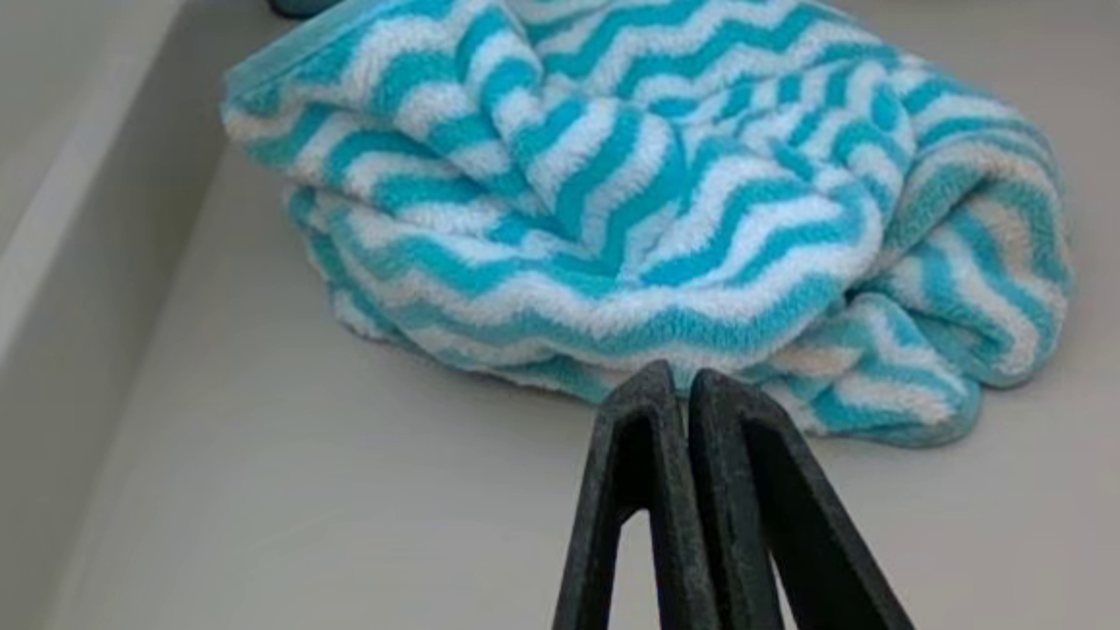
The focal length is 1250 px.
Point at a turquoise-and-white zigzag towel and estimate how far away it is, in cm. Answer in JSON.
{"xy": [631, 171], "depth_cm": 30.7}
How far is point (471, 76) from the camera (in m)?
0.30
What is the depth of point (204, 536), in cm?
34.2
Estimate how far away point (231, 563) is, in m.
0.33
